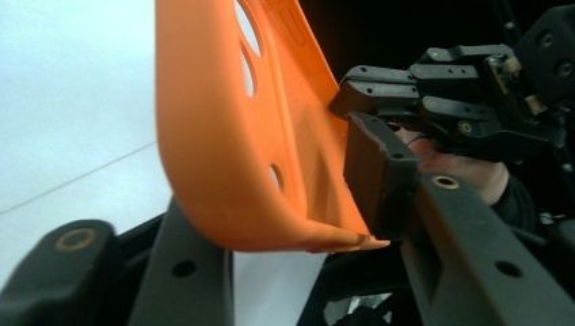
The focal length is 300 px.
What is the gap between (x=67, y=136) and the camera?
18.1 cm

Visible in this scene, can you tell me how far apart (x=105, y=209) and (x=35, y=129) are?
6.0 centimetres

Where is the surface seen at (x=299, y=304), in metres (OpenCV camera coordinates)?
(0.011, 0.136, 0.282)

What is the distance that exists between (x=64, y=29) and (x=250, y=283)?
23.5 cm

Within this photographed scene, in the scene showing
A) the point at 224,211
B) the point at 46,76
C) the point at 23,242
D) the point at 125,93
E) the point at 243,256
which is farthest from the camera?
the point at 243,256

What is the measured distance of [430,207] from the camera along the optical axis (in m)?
0.074

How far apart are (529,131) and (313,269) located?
0.231m

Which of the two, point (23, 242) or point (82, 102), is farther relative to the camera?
point (82, 102)

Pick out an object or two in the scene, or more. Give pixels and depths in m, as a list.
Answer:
- case [217,136]: 0.044 m

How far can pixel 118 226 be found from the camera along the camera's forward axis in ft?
0.606

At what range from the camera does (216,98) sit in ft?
0.143

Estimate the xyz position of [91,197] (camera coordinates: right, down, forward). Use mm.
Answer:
(-120, 21, 179)

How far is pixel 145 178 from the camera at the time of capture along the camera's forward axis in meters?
0.210

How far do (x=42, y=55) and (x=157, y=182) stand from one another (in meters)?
0.108

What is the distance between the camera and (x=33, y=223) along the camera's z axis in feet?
0.504

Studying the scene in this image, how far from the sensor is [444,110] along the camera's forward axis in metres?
0.152

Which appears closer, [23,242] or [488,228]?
[488,228]

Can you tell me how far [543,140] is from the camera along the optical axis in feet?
0.522
